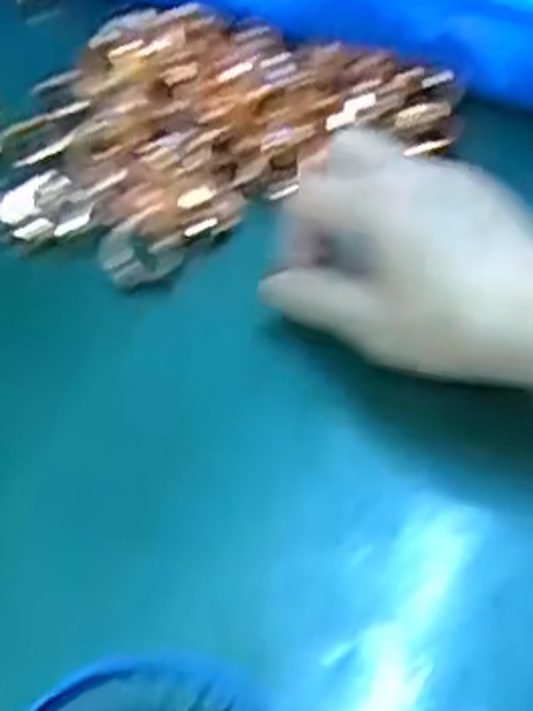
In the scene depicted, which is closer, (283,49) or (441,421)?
(441,421)

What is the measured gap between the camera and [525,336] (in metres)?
0.38

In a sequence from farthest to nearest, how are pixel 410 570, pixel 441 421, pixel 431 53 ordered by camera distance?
pixel 431 53 → pixel 441 421 → pixel 410 570

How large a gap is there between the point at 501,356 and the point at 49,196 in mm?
199

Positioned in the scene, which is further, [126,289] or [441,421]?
[126,289]

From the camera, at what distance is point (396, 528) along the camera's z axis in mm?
387

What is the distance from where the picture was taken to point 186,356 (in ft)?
1.47

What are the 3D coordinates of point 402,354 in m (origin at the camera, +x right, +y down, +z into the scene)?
(0.047, 0.000, 0.401)

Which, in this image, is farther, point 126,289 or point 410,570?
point 126,289

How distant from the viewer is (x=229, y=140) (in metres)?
0.49

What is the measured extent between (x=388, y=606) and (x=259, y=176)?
0.20 m

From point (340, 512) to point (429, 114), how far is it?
7.65 inches

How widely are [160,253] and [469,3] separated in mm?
165

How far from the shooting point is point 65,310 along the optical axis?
1.515 ft

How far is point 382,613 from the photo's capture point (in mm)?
365

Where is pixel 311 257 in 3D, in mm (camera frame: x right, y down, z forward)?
(17, -35, 422)

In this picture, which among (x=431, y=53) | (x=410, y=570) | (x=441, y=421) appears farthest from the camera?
(x=431, y=53)

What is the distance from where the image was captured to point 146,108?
0.52 metres

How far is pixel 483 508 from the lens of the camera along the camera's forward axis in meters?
0.39

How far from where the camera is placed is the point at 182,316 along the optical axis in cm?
45.6

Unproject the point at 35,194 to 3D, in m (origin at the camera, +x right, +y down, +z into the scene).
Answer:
(-0.092, -0.064, 0.476)

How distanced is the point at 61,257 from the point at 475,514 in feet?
0.64

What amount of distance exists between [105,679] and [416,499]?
12.0 cm
